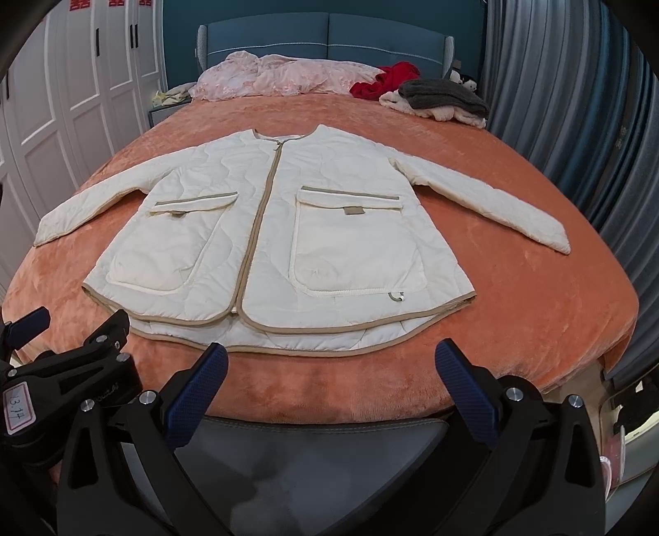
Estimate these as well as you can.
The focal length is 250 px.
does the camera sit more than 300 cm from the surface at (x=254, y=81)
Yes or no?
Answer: No.
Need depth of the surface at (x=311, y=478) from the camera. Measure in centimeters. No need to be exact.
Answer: Approx. 17 cm.
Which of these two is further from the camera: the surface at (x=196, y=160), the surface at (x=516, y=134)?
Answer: The surface at (x=516, y=134).
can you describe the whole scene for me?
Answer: it's a bedroom seen through a wide-angle lens, with a white jacket spread out on an orange-covered bed that has a blue-grey headboard. pink bedding and some folded red, dark grey and cream fabrics sit near the headboard, with white wardrobe doors on the left and grey-blue curtains on the right. black gripper jaws with dark blue pads stick into the bottom of the view.
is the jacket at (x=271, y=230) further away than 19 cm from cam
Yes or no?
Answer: Yes.
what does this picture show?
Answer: a white quilted jacket with tan trim is laid out flat on a bed with an orange cover, with black gripper parts in the foreground.
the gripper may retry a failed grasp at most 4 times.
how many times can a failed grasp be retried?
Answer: it can be retried at most 4 times.
